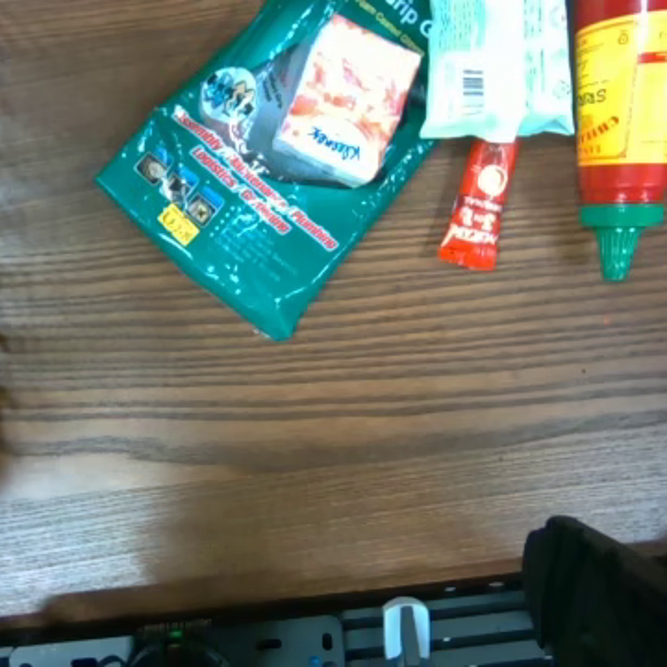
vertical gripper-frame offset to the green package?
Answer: Up: 0.6 centimeters.
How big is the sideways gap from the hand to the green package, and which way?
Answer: Right: 0.5 centimeters.
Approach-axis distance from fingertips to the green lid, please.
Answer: Around 24.7 centimeters.
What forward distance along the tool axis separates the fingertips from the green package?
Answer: Around 26.2 centimeters.
